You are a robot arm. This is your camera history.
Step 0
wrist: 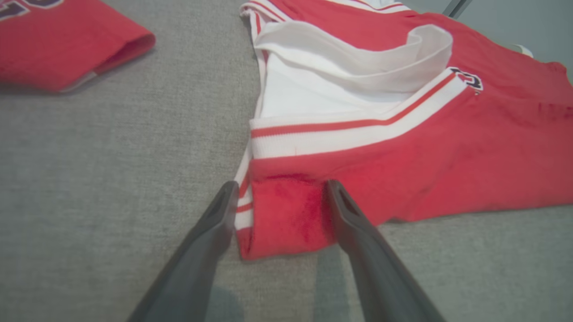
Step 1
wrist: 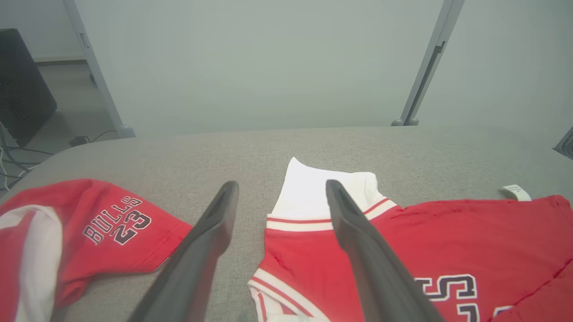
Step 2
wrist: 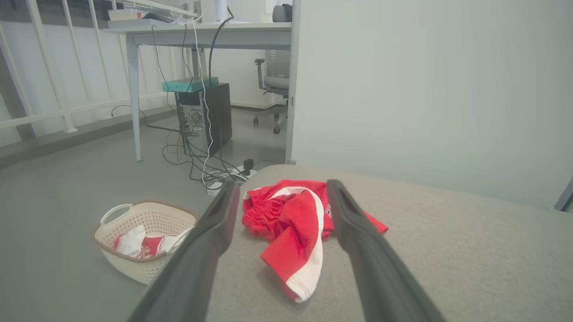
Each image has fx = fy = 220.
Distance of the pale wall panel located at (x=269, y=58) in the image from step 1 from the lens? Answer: Roughly 63.3 cm
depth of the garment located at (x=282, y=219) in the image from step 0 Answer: Roughly 9.8 cm
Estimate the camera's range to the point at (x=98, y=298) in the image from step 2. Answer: Roughly 65.1 cm
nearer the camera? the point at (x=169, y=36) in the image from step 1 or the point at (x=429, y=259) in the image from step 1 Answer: The point at (x=429, y=259) in the image from step 1
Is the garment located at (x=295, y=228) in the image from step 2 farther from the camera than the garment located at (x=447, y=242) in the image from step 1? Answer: Yes
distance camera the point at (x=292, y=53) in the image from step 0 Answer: Roughly 13.9 cm
